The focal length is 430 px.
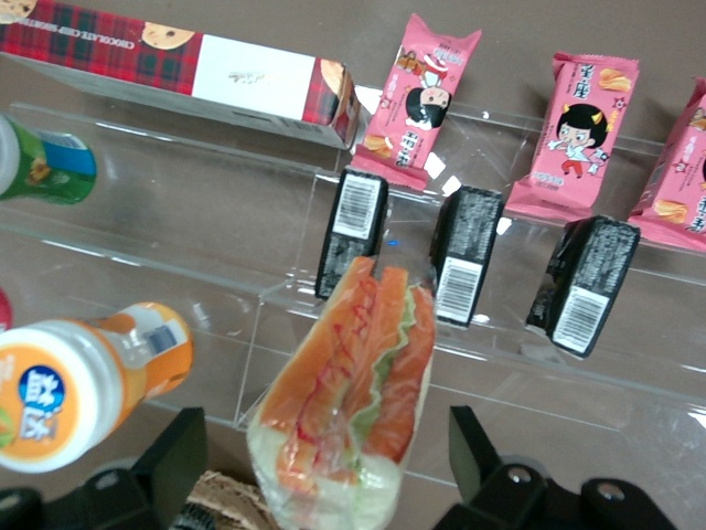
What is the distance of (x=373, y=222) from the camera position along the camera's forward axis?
0.230m

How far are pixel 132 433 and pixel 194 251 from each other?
185 millimetres

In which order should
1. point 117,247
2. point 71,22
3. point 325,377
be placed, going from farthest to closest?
point 117,247 > point 71,22 > point 325,377

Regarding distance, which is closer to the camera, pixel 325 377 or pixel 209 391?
pixel 325 377

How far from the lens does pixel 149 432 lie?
399mm

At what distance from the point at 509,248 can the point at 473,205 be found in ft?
0.505

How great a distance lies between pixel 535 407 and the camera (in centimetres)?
36.5

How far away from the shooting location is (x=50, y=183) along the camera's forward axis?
0.859ft

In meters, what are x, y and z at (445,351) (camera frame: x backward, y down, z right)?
(-0.369, 0.075, 0.076)

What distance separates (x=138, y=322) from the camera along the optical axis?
205 millimetres

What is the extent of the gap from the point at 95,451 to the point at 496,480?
0.440m

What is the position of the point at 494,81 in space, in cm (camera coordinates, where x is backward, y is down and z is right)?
(-35.7, -15.6, 11.6)

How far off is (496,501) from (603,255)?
174mm

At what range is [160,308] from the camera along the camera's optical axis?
229 millimetres

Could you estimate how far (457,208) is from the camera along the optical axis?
22.6 cm

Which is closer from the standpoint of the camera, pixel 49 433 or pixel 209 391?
pixel 49 433

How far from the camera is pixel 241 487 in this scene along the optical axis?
14.29 inches

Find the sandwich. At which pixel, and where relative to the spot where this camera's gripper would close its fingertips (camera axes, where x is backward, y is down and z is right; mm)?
[353,387], offset (11, -12, 8)
